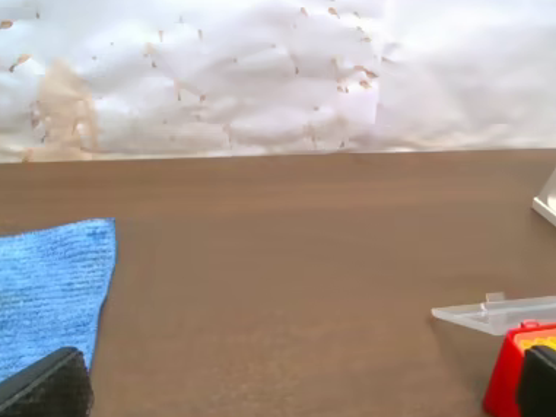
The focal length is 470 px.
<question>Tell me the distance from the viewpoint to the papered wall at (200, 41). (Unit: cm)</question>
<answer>Estimated at 55.7 cm.</answer>
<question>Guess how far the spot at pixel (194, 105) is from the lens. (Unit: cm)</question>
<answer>I'd say 58.9 cm.</answer>
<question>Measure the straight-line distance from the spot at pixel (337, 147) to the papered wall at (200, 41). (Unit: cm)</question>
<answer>The distance is about 22.8 cm.</answer>
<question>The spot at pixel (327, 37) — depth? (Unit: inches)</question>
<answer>Roughly 22.9 in from the viewpoint.</answer>
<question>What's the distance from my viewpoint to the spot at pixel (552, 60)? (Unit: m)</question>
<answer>Its depth is about 0.653 m.</answer>
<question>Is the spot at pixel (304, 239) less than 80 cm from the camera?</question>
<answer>Yep</answer>
